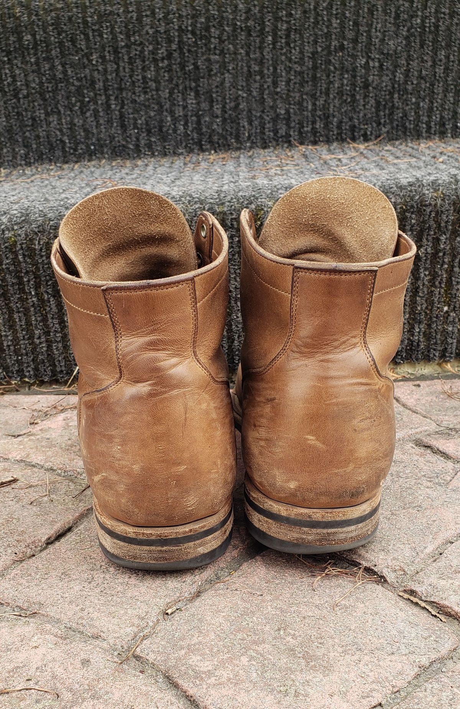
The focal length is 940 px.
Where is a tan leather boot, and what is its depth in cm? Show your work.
Location: (150, 374)
Endpoints: (130, 187), (173, 567)
Size in the image = sqrt((173 - 130)**2 + (567 - 187)**2) = 382 px
Real size ~ 19.5 cm
Depth = focal length * real size / size in the image = 940 * 19.5 / 382 = 48.0 cm
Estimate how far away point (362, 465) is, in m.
0.487
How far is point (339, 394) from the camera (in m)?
0.481
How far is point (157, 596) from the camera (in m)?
0.476
